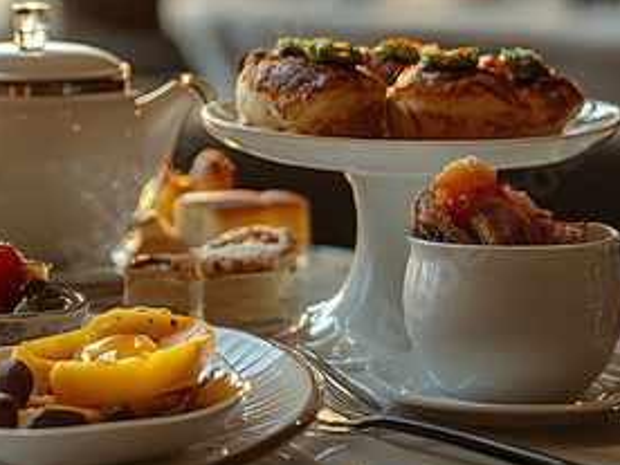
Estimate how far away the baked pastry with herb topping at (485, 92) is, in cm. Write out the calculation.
Opposite edges: (386, 98), (584, 98)
Actual size ≈ 13.4 cm
Size in pixels = 584 - 386 = 198 px
Focal length ≈ 1580 px
Distance = focal length · actual size / size in pixels = 1580 · 13.4 / 198 = 106.9 cm
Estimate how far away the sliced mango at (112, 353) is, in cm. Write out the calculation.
Opposite edges: (32, 393), (212, 328)
Actual size ≈ 8.9 cm
Size in pixels = √((212 - 32)² + (393 - 328)²) = 191 px
Distance = focal length · actual size / size in pixels = 1580 · 8.9 / 191 = 73.6 cm
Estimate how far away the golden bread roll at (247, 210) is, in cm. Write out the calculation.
Opposite edges: (173, 216), (310, 221)
Actual size ≈ 10.9 cm
Size in pixels = √((310 - 173)² + (221 - 216)²) = 137 px
Distance = focal length · actual size / size in pixels = 1580 · 10.9 / 137 = 125.7 cm
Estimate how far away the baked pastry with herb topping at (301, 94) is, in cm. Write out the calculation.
Opposite edges: (236, 82), (387, 90)
Actual size ≈ 10.3 cm
Size in pixels = √((387 - 236)² + (90 - 82)²) = 151 px
Distance = focal length · actual size / size in pixels = 1580 · 10.3 / 151 = 107.8 cm
